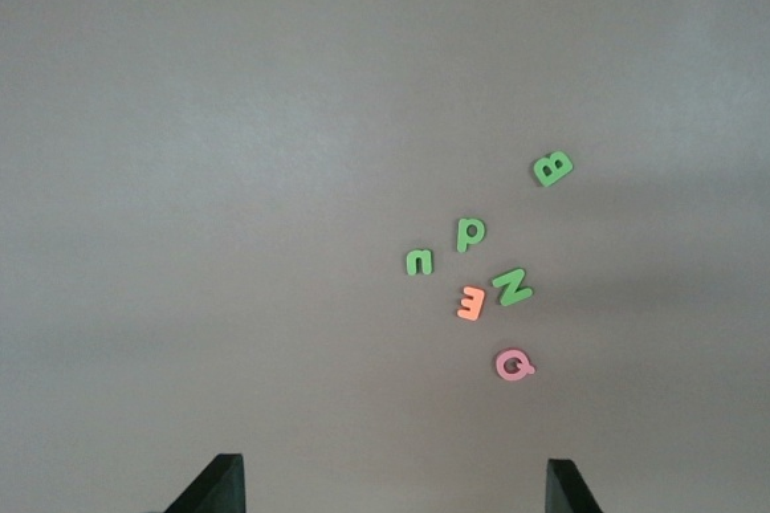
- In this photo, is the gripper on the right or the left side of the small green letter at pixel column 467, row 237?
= left
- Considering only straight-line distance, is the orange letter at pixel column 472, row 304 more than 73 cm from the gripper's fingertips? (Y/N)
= N
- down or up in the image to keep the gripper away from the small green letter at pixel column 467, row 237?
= down
